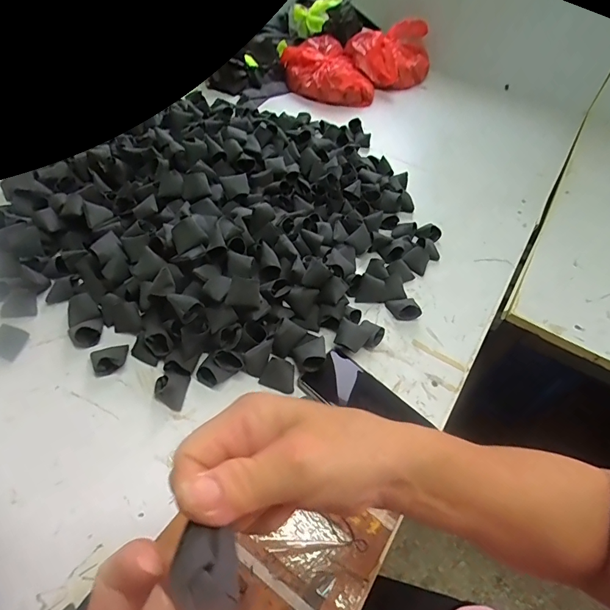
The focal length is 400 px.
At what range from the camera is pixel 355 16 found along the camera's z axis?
44.78 inches

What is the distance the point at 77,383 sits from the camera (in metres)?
0.479

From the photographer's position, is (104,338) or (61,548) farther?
(104,338)

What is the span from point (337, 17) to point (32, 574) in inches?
50.81

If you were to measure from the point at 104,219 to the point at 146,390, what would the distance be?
0.287 meters

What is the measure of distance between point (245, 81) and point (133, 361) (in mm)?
808

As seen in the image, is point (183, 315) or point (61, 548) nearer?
point (61, 548)

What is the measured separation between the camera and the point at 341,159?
0.802 meters

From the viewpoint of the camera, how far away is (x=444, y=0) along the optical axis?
1193mm

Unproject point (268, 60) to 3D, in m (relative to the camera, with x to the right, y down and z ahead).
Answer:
(-0.094, -0.635, 1.049)

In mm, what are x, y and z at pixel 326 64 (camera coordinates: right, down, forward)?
(53, -601, 1011)

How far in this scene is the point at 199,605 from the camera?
0.136m

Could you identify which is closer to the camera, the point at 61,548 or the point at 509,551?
the point at 509,551

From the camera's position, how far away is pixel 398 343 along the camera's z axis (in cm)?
55.4

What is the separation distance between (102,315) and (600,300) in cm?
73.0

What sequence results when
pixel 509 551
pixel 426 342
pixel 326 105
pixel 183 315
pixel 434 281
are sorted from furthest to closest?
1. pixel 326 105
2. pixel 434 281
3. pixel 426 342
4. pixel 183 315
5. pixel 509 551

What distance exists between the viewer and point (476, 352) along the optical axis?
0.552 metres

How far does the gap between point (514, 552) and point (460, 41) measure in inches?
53.82

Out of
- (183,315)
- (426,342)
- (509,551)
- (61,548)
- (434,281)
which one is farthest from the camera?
(434,281)

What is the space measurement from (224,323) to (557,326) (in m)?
0.475

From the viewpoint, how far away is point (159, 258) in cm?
53.6

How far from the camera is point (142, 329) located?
1.684 ft

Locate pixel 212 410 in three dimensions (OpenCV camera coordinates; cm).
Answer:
(-10.7, 12.3, 47.0)
